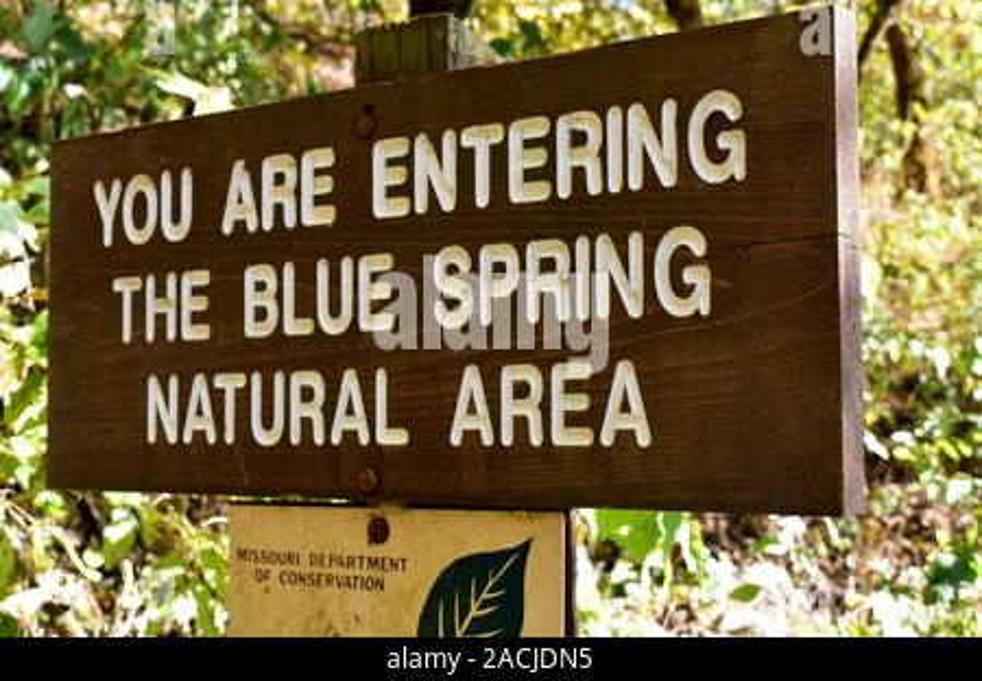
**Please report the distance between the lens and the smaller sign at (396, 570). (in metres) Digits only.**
1.69

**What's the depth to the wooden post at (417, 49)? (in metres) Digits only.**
1.77

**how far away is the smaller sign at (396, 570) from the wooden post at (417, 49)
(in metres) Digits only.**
0.45

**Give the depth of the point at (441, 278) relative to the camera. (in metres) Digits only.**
1.64

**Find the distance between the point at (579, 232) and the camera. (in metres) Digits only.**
1.59

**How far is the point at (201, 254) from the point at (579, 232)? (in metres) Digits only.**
0.37

